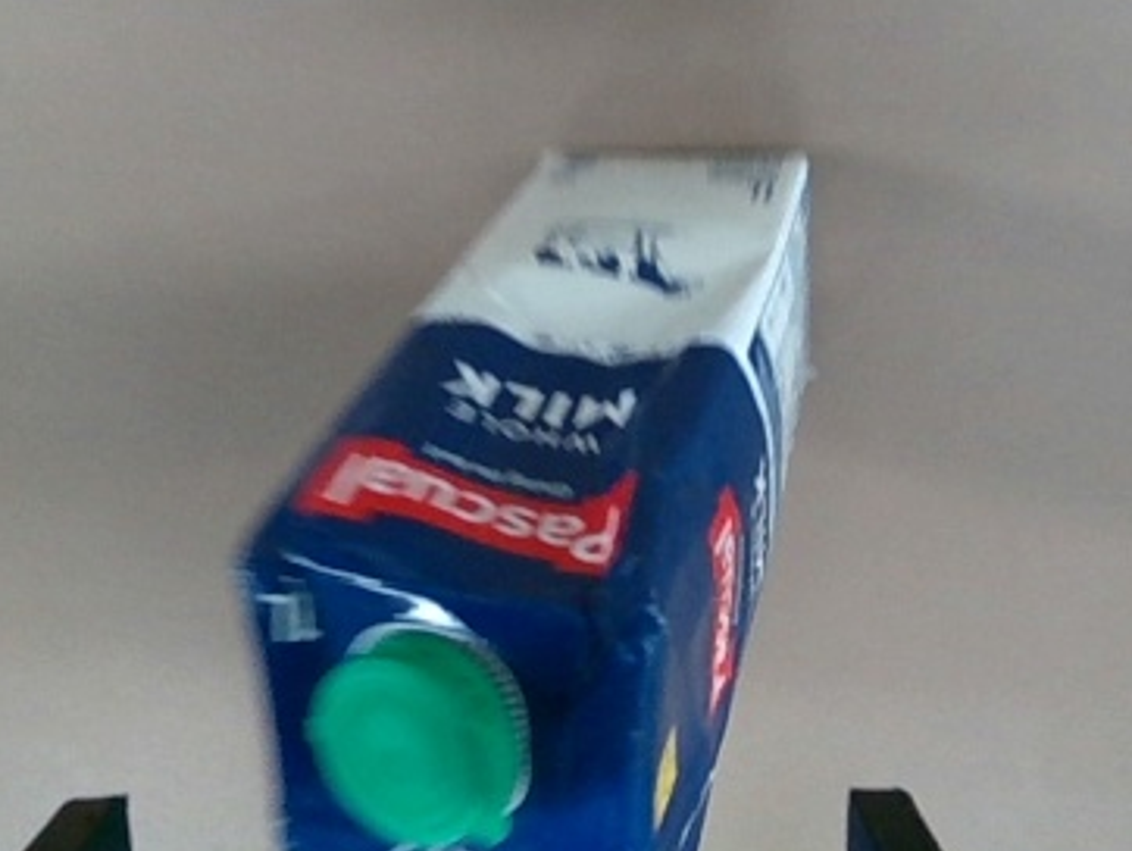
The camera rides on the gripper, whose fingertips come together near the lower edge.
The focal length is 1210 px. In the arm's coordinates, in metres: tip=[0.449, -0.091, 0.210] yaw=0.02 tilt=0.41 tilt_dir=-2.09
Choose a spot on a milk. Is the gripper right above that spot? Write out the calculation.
Milk: at (548, 636)
Going straight down, the gripper lands at: (501, 781)
Gap right in the image: about 0.005 m
Gap up in the image: about 0.018 m
Image right, in the arm's axes = (cos(yaw), sin(yaw)) = (cos(0.02), sin(0.02)) = (1.000, 0.020)
Image up, in the arm's axes = (-sin(yaw), cos(yaw)) = (-0.020, 1.000)
Move = gap right * image right + gap up * image up = 0.005 * (1.000, 0.020) + 0.018 * (-0.020, 1.000) = (0.005, 0.018) m
Target = tip + move = (0.449, -0.091) + (0.005, 0.018) = (0.454, -0.073) m
Length of the move = sqrt(0.005^2 + 0.018^2) = 0.019 m
Lined up (within 0.02 m)? 0.019 < 0.02, so yes
